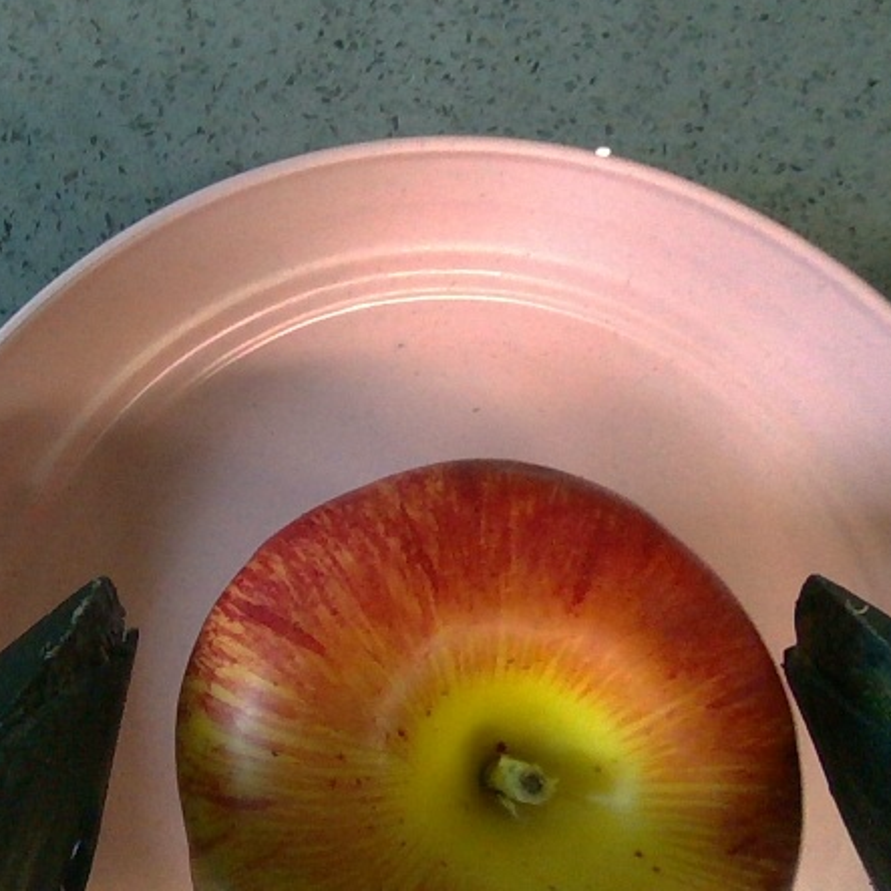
tcp to the plate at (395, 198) along the approach axis, how far
Use centimetres. A rough figure will do.
Answer: 8 cm
The apple is how far from the camera, in centimetres? A rough figure will do.
Answer: 8 cm
I'm the arm. In my wrist camera, how far is the plate above or below where I'm pointing, in centimetres? A rough figure will do.
Answer: 3 cm up
